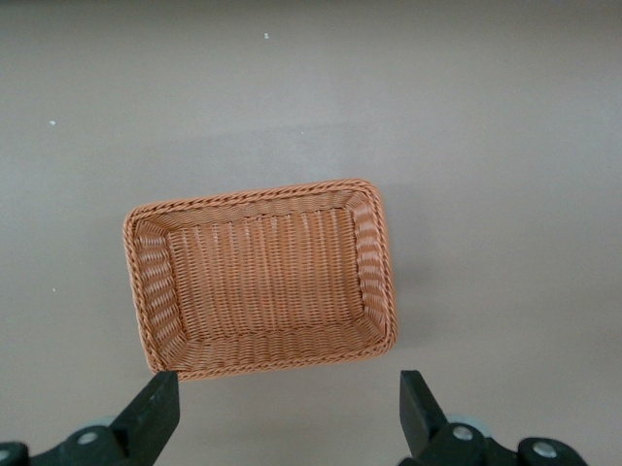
Measure the brown basket for me, longest side.
[A] 34 centimeters
[B] 50 centimeters
[C] 107 centimeters
[D] 73 centimeters
Answer: A
What's the actual width across the brown basket?
[A] 45 centimeters
[B] 24 centimeters
Answer: B
